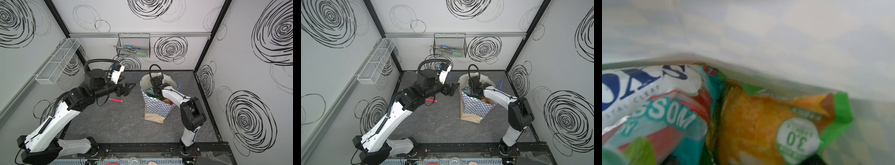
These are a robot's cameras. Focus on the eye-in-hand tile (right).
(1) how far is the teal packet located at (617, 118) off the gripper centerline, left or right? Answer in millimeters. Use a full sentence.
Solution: With respect to the gripper tips, the lateral displacement of the teal packet located at (617, 118) is 74mm left.
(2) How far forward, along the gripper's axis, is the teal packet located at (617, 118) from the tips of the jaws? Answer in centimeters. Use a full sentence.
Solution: The approach-axis offset between the TCP and the teal packet located at (617, 118) is 2.1cm.
